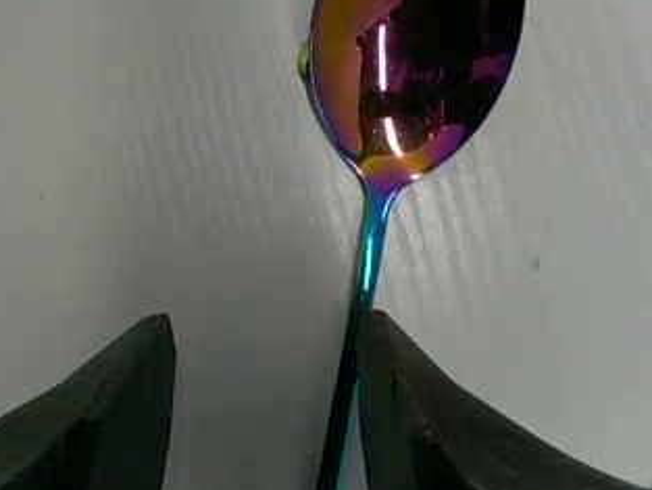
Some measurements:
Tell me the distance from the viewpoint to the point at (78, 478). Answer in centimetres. 8.1 centimetres.
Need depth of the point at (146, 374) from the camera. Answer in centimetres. 11.7 centimetres.
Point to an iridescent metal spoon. (425, 30)
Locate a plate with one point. I don't see any plate in this image.
